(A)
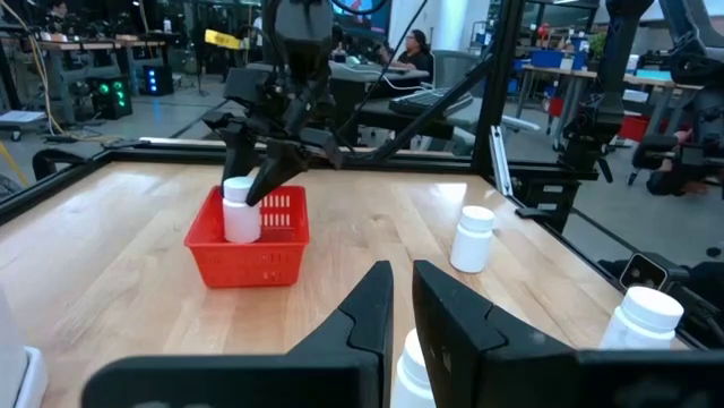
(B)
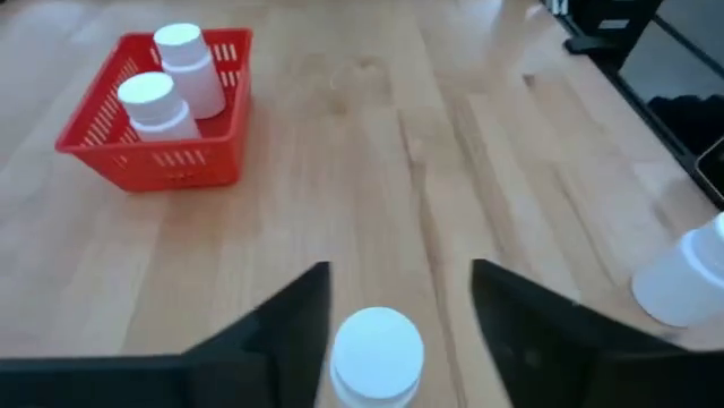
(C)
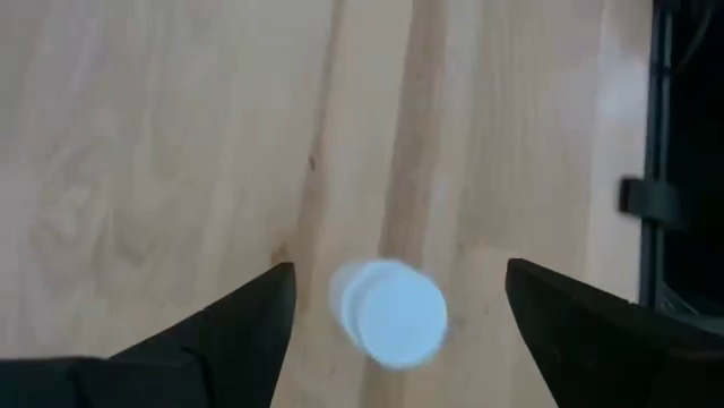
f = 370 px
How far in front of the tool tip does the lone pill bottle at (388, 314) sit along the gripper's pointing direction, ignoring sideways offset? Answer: approx. 2.5 cm
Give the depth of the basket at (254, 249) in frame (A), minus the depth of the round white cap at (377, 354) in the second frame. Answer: 20.0 cm
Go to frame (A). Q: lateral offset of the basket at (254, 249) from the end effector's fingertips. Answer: left by 11.4 cm
